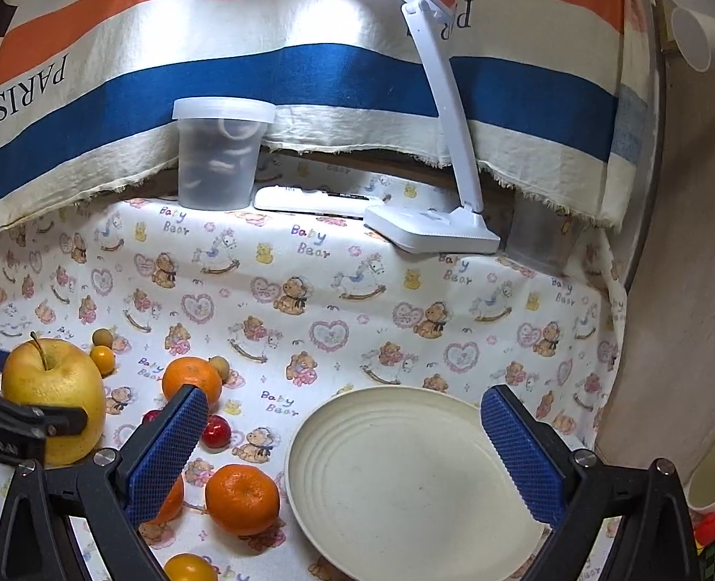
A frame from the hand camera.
Prompt: Give me the depth of the desk lamp at pixel (458, 143). [m]
Response: 0.278 m

Prompt: In the actual world, the spot at pixel (521, 367) is how far from the spot at pixel (413, 117) in m?
Response: 0.294 m

Prompt: what depth is the cream plate at pixel (416, 493) at
[m]
Response: 0.203 m

Prompt: What's the range from the camera to the spot at pixel (521, 367) in m?
Response: 0.297 m

Prompt: Which would the camera see as farther away: the striped hanging blanket at pixel (238, 74) or the spot at pixel (138, 152)?
Response: The striped hanging blanket at pixel (238, 74)

Prompt: the bear-print tablecloth at pixel (324, 273) further than 0.1 m from cam
(Y/N)
Response: Y

Prompt: Which has more distance from the camera: the spot at pixel (191, 223) or the spot at pixel (434, 364)?
Response: The spot at pixel (434, 364)

Prompt: Not the pixel distance, the real one: how far is the bear-print tablecloth at pixel (324, 273) from the cream plate at pixel (416, 493) in m?
Response: 0.194 m

